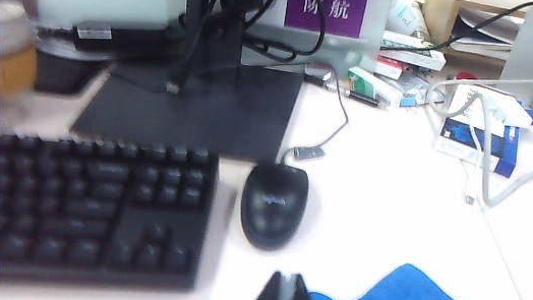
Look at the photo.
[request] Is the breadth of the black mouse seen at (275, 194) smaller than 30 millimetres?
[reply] no
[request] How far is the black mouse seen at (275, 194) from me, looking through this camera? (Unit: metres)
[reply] 0.424
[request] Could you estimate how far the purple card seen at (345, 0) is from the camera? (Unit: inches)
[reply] 25.5
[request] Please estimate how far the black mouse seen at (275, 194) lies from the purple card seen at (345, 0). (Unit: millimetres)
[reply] 325
